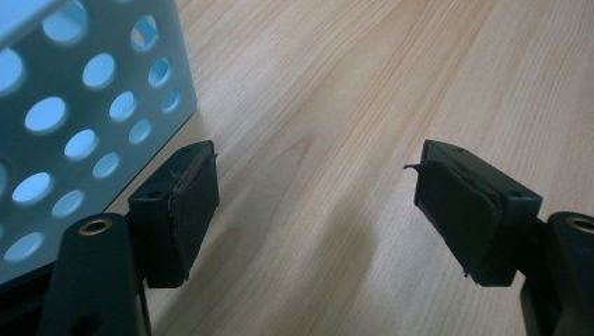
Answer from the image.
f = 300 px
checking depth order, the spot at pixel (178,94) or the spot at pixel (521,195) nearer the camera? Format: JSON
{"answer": "spot at pixel (521,195)"}
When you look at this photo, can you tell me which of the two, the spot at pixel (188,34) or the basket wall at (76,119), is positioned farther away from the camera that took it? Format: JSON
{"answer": "spot at pixel (188,34)"}
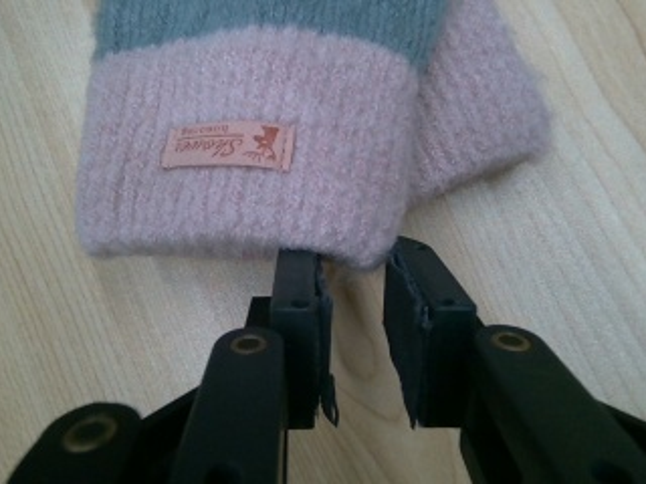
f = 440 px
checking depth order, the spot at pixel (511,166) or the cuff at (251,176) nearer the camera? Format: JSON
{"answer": "cuff at (251,176)"}
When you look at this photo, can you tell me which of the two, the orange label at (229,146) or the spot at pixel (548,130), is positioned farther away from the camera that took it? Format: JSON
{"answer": "spot at pixel (548,130)"}
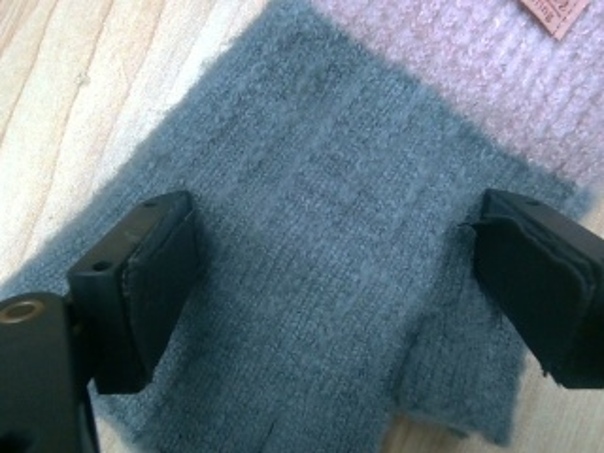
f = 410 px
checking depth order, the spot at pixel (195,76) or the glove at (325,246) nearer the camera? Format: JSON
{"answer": "glove at (325,246)"}
